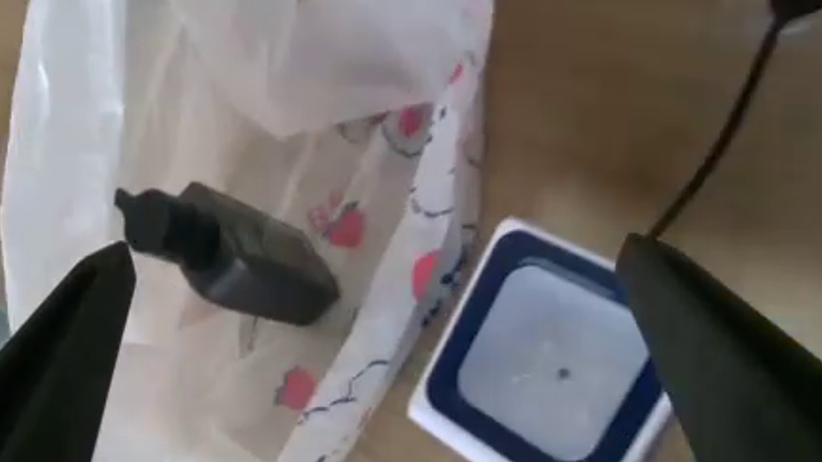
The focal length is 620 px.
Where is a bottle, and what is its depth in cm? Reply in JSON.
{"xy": [241, 254], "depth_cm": 31.2}
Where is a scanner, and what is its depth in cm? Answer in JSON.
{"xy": [552, 379], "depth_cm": 25.6}
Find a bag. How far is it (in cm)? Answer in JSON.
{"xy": [99, 178], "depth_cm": 28.0}
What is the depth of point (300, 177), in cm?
40.8
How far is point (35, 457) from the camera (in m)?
0.081
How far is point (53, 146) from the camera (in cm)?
27.8
